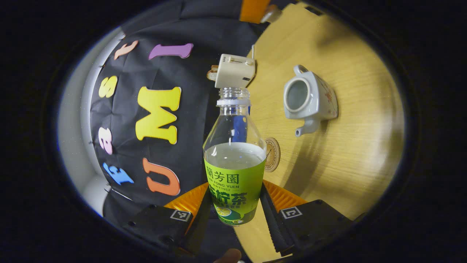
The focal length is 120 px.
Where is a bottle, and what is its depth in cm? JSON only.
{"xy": [234, 146], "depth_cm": 8.7}
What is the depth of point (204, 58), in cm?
53.1
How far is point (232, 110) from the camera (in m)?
0.09
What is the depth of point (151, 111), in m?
0.51
